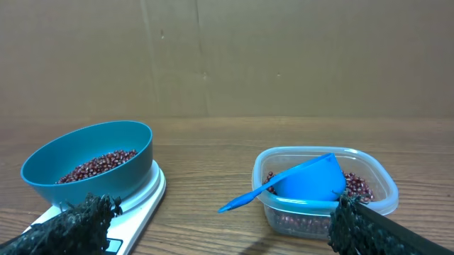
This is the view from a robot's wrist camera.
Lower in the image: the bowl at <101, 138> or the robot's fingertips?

the robot's fingertips

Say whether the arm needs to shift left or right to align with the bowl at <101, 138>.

left

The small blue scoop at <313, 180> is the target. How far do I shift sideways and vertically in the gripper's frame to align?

95 mm to the right, 87 mm down

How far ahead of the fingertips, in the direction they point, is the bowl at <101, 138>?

~282 mm

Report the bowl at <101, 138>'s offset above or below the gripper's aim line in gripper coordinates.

114 mm down

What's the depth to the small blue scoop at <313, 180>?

~250 mm

